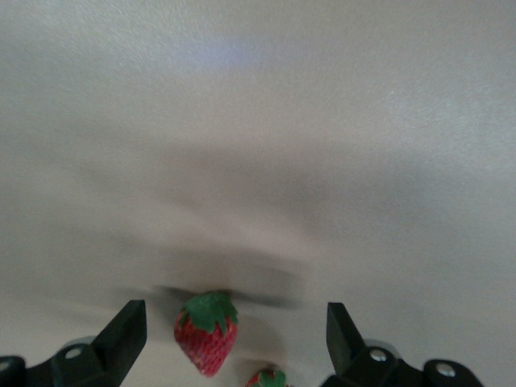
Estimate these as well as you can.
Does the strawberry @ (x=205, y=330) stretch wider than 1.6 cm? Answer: yes
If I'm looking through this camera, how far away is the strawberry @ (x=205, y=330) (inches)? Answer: approx. 5.6 in
